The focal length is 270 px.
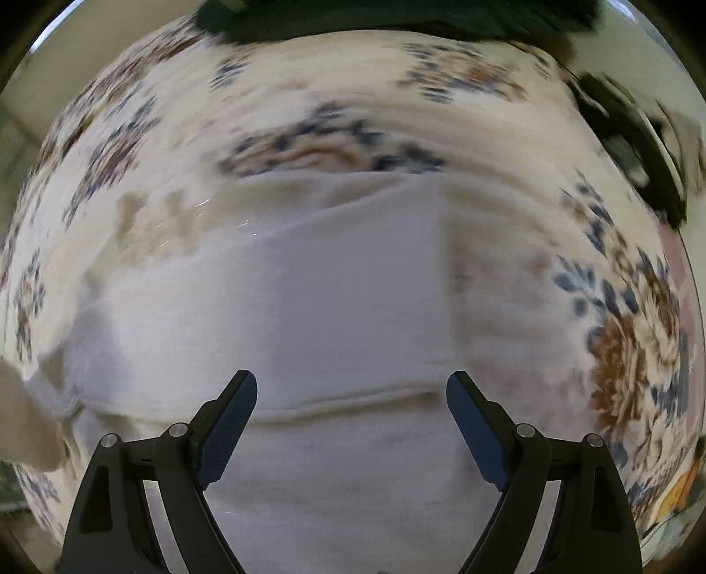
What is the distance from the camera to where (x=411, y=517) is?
125mm

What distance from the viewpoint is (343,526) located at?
0.126 metres

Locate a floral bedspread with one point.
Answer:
(308, 132)

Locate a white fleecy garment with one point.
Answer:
[308,309]
